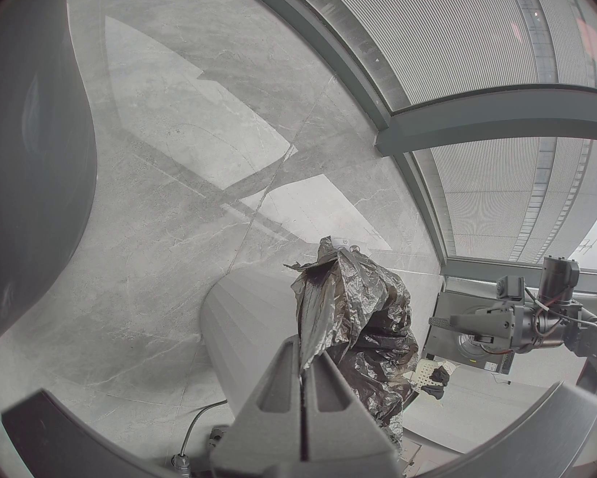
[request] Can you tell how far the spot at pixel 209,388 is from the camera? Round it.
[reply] 28 cm.
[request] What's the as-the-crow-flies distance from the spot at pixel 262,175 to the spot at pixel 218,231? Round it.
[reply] 13 cm.
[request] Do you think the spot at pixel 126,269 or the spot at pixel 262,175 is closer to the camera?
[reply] The spot at pixel 126,269.
